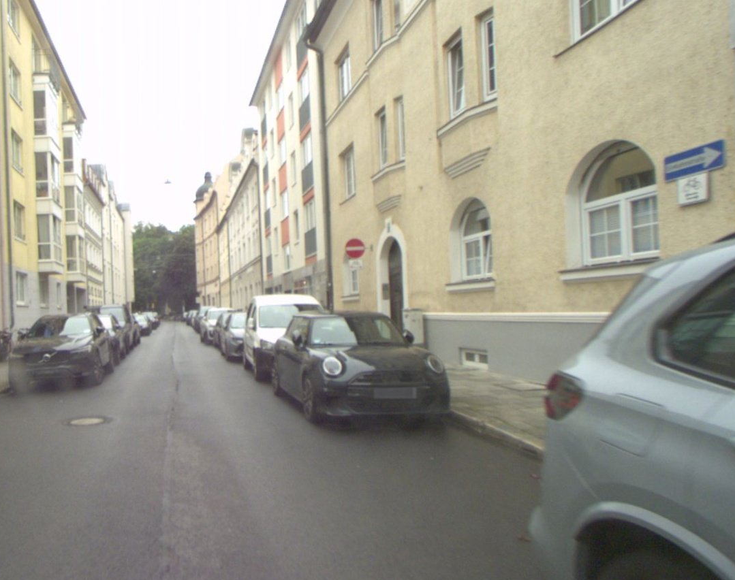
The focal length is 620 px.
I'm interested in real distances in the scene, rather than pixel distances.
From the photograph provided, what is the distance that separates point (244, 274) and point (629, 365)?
50.1 meters

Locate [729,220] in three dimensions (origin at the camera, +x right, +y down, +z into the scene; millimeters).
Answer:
(3444, -687, 7917)

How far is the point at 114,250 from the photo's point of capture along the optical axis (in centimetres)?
5659

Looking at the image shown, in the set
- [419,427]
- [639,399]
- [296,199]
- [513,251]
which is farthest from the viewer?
[296,199]

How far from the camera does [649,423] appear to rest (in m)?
2.39

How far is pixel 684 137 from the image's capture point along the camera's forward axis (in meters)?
8.40

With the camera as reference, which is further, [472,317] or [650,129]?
[472,317]

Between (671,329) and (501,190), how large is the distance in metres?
9.89

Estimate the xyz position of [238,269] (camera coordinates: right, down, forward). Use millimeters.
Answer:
(-12079, -1983, 56490)

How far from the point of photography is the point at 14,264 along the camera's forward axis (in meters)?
19.6

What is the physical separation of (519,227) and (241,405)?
5.48 m

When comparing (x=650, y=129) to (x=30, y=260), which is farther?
(x=30, y=260)

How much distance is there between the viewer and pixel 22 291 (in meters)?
21.6

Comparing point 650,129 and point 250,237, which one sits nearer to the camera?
point 650,129

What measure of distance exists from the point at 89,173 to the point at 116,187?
21.5 m

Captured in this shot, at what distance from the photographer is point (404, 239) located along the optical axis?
16485 millimetres

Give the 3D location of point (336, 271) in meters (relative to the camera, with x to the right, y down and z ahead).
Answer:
(-1.34, -0.66, 22.82)

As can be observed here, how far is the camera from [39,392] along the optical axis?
1221 cm

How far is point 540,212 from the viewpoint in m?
11.1

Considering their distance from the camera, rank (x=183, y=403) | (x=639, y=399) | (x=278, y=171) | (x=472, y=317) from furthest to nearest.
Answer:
(x=278, y=171), (x=472, y=317), (x=183, y=403), (x=639, y=399)

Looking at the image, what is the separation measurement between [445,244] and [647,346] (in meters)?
11.9

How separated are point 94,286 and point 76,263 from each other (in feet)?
25.7

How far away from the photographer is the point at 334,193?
898 inches
